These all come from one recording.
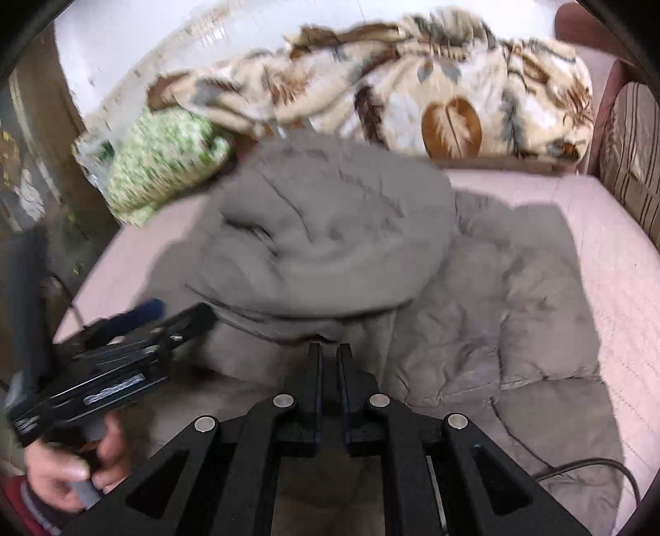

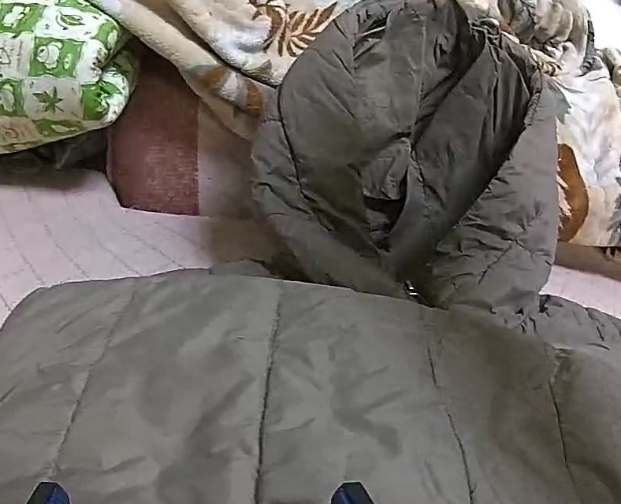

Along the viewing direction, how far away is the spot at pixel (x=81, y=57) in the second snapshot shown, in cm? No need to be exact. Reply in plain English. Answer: It's about 34 centimeters away.
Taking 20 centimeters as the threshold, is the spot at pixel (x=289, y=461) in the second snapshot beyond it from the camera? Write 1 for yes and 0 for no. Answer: 0
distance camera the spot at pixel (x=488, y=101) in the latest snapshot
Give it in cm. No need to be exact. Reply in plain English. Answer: Roughly 39 centimeters from the viewpoint.
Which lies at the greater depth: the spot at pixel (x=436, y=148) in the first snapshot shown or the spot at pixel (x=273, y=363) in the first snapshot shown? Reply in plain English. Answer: The spot at pixel (x=436, y=148) in the first snapshot shown, I'd say.
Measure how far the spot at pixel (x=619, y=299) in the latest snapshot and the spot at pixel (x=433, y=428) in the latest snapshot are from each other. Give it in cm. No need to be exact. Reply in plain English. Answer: approx 47 centimeters
